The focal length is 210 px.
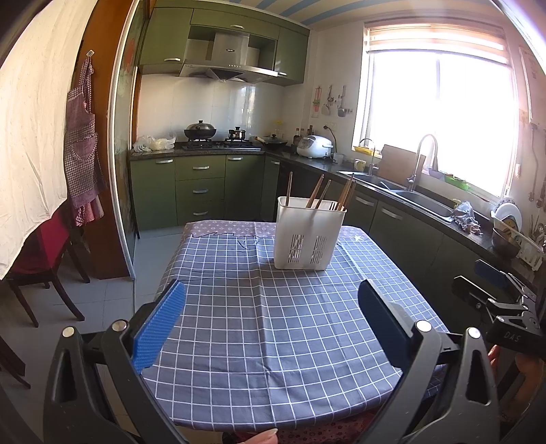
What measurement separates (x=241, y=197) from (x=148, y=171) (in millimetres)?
937

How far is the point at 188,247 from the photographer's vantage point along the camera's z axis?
1.709 feet

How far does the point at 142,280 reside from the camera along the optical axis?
1.270m

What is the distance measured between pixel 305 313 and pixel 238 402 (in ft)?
0.685

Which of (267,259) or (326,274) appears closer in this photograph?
(326,274)

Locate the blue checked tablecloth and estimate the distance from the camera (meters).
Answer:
(266, 328), 0.327 meters

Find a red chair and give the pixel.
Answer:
(38, 253)

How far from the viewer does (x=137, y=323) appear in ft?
0.221

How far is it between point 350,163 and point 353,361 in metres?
1.775

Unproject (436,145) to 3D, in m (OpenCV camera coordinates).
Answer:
(0.969, -0.461, 0.885)

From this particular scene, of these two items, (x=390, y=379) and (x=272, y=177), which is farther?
(x=272, y=177)

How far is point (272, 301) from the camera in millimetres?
388

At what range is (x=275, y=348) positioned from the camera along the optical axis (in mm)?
291

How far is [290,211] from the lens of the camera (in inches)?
16.30

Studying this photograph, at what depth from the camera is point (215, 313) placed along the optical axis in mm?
341

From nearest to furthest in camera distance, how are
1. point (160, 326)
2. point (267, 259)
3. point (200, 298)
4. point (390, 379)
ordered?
1. point (160, 326)
2. point (390, 379)
3. point (200, 298)
4. point (267, 259)

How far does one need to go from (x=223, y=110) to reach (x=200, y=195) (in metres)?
1.025

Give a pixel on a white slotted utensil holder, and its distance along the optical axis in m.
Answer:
(309, 234), 0.440 m

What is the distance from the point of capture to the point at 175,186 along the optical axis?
66.95 inches

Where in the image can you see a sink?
(423, 202)

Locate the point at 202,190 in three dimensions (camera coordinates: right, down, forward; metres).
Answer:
(-0.631, -0.310, 1.844)
